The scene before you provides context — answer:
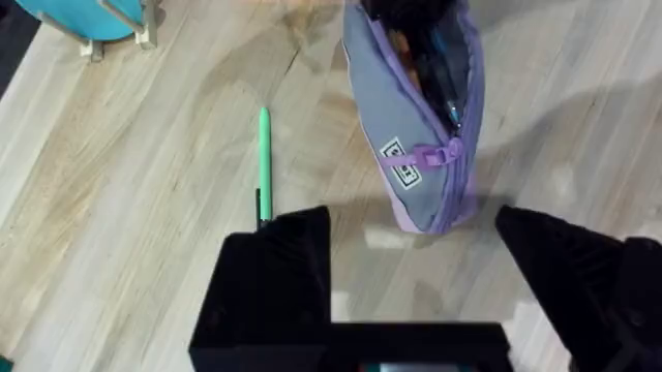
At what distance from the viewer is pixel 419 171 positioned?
278mm

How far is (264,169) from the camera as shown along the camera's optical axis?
0.37 metres

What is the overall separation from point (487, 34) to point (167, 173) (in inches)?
13.64

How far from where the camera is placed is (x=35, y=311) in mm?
401

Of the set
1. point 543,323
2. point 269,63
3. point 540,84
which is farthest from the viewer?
point 269,63

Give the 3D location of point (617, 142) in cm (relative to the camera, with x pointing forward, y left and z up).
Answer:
(32.3, -24.8, 4.1)

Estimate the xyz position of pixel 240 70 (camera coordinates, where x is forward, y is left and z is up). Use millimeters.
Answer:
(396, 92, 125)

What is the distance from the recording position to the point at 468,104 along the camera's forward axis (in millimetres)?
261

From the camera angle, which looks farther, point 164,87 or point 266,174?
point 164,87

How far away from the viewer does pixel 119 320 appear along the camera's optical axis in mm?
382

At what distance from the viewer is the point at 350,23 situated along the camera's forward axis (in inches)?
12.39

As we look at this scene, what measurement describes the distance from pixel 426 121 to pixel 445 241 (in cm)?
12.3

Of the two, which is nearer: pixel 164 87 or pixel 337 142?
pixel 337 142

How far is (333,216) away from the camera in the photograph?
1.170 feet

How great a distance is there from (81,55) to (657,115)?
1.917 ft

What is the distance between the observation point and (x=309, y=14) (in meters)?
0.39

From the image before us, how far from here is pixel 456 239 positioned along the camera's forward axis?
0.34 metres

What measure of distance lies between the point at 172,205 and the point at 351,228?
0.614 feet

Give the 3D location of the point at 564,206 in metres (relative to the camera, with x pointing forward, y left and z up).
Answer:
(0.323, -0.203, -0.014)

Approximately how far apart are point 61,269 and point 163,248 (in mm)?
121

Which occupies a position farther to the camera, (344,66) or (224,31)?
(224,31)

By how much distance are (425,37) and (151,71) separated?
29.6 centimetres

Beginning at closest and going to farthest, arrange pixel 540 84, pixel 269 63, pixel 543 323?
pixel 543 323 → pixel 540 84 → pixel 269 63
